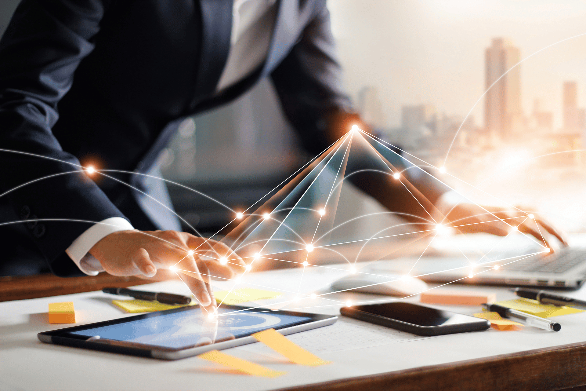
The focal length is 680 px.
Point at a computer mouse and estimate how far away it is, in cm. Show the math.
Location: (380, 284)
Opposite edges: (332, 283), (426, 286)
Size in the image = √((426 − 332)² + (286 − 283)²) = 94 px
Actual size ≈ 11.0 cm
Depth = focal length × actual size / size in the image = 680 × 11.0 / 94 = 79.6 cm
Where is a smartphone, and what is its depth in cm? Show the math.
Location: (416, 318)
Opposite edges: (340, 310), (489, 326)
Size in the image = √((489 − 340)² + (326 − 310)²) = 150 px
Actual size ≈ 13.9 cm
Depth = focal length × actual size / size in the image = 680 × 13.9 / 150 = 63.0 cm
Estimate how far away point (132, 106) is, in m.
1.061
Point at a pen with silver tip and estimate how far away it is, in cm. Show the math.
Location: (524, 317)
Opposite edges: (482, 304), (561, 328)
Size in the image = √((561 − 482)² + (328 − 304)²) = 83 px
Actual size ≈ 7.6 cm
Depth = focal length × actual size / size in the image = 680 × 7.6 / 83 = 62.3 cm
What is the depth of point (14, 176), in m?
0.801
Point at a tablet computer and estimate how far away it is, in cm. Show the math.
Location: (183, 331)
Opposite edges: (42, 340), (335, 319)
Size in the image = √((335 − 42)² + (340 − 319)²) = 294 px
Actual size ≈ 25.9 cm
Depth = focal length × actual size / size in the image = 680 × 25.9 / 294 = 59.9 cm
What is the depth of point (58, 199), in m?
0.777
